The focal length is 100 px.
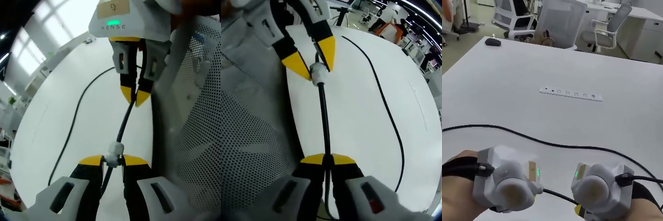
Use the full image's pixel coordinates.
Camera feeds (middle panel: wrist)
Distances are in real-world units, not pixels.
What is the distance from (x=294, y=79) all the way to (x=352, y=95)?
153 millimetres

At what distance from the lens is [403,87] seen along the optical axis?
0.35m

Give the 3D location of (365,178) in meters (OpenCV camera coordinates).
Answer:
(0.025, 0.048, 0.053)

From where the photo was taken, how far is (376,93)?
10.82 inches

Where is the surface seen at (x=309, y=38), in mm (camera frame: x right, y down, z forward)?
(-85, -280, 296)

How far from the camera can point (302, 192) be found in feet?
0.13

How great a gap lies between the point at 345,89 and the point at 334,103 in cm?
5.3

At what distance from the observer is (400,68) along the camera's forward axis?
1.394ft

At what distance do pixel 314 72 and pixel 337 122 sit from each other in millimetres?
129

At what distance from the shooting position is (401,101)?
1.011ft

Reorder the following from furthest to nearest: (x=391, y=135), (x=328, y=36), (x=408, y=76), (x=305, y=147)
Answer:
(x=408, y=76) → (x=391, y=135) → (x=305, y=147) → (x=328, y=36)

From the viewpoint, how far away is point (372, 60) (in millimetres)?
343

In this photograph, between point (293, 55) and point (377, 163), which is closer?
point (293, 55)

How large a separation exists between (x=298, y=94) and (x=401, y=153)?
34.4cm

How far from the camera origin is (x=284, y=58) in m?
0.08

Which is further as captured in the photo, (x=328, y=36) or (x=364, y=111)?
(x=364, y=111)

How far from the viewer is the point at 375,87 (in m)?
0.28
